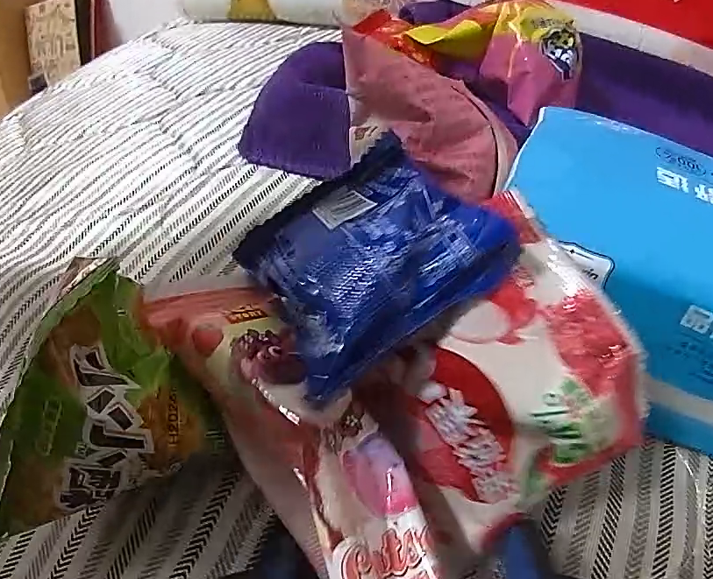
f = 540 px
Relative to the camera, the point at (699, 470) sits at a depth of 12.7 centimetres.
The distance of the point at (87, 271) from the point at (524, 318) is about 8.7 centimetres.
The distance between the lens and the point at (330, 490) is 9.8 centimetres.
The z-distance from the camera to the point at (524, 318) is 10.4 centimetres.
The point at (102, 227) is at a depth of 22.0 centimetres.
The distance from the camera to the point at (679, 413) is 12.4 centimetres.
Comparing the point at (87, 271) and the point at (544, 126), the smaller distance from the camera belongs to the point at (87, 271).
